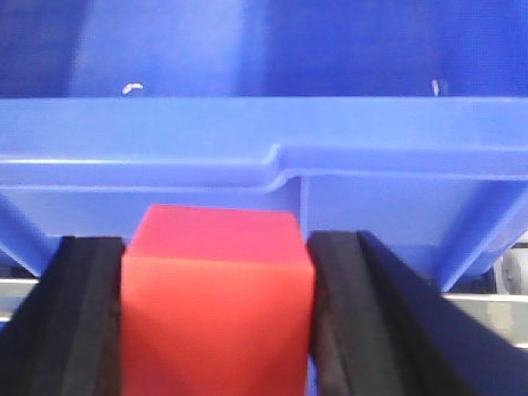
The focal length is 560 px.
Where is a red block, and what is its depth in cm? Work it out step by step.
Location: (215, 303)
Endpoints: (121, 309), (312, 311)
Apparent span = √((312 - 121)² + (311 - 309)²) = 191 px
True span ≈ 3.3 cm
Depth = focal length · true span / apparent span = 560 · 3.3 / 191 = 9.7 cm
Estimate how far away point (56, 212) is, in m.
0.242
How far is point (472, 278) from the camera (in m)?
0.289
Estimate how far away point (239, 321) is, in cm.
9.8
